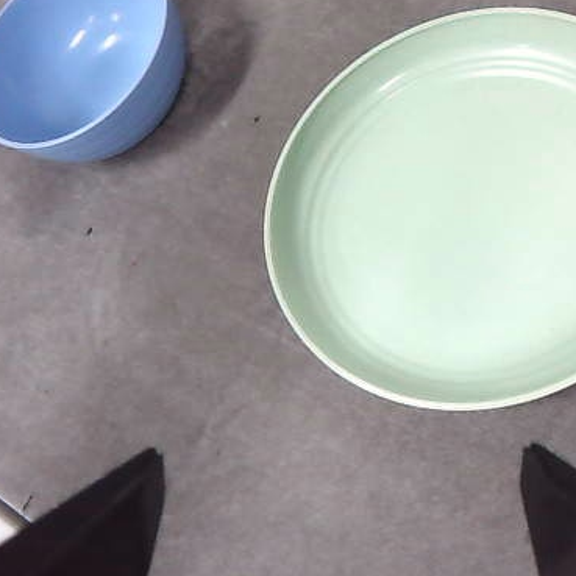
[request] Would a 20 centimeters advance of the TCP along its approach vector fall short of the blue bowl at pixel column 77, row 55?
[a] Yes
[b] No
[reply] a
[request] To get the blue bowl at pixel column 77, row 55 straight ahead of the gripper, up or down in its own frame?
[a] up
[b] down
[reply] a
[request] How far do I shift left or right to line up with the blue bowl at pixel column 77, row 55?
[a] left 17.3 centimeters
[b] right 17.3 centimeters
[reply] a
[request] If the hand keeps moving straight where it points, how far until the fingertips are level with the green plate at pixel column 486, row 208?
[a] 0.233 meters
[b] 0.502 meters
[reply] a
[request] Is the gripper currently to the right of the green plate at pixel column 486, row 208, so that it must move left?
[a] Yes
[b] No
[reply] b
